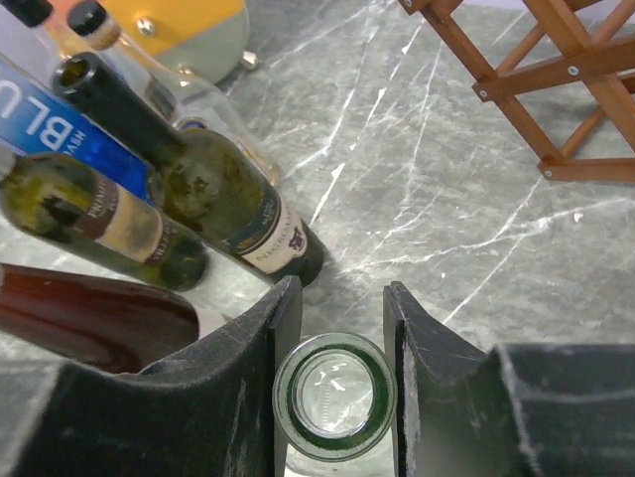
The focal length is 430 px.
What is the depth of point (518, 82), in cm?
35.5
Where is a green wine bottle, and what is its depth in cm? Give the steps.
Location: (222, 201)
Endpoints: (163, 206), (215, 132)
Apparent size = sqrt((215 - 163)^2 + (206 - 132)^2) = 90 px
Actual size ≈ 6.3 cm
Depth = focal length * actual size / apparent size = 430 * 6.3 / 90 = 30.1 cm
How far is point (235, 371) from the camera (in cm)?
7.3
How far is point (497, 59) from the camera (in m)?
0.514
